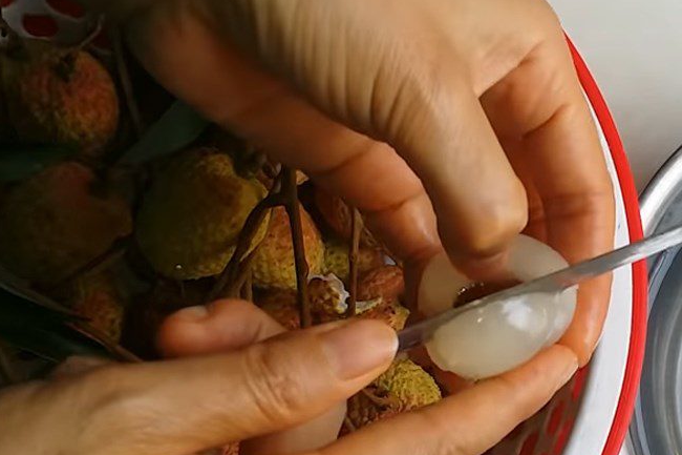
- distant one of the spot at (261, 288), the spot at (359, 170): spot at (261, 288)
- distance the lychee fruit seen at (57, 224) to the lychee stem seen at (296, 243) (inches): 2.9
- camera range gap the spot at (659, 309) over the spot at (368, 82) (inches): 6.4
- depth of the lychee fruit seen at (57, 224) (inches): 17.4
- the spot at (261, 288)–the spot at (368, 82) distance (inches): 5.5
